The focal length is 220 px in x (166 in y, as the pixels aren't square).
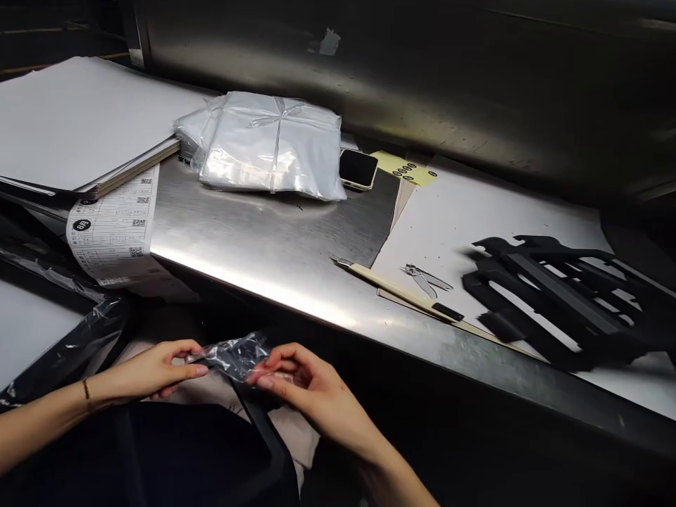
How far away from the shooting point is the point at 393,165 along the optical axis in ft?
1.776

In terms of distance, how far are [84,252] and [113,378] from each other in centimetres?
17.2

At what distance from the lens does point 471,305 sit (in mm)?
352

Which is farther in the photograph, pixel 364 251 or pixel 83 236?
pixel 364 251

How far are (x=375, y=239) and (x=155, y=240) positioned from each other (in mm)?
289

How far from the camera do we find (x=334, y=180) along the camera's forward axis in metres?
0.366

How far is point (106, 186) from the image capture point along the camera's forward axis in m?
0.174

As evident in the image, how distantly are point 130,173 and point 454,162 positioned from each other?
25.46 inches

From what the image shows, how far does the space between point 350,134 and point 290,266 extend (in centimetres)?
48.2

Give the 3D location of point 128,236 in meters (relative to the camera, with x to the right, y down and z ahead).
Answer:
(-0.214, -0.024, 0.176)

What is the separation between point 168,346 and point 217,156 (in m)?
0.332

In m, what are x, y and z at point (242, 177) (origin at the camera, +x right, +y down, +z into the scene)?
(-0.121, -0.142, 0.289)

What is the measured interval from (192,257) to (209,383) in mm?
288

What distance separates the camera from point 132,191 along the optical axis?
0.211m

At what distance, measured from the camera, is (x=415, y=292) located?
321 mm

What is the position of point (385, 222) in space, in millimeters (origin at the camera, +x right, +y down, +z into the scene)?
(63, -61, 397)

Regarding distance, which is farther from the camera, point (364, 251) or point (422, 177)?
point (422, 177)

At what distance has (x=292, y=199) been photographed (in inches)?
13.70

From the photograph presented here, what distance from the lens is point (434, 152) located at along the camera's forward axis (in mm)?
617

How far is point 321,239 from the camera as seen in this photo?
1.030ft
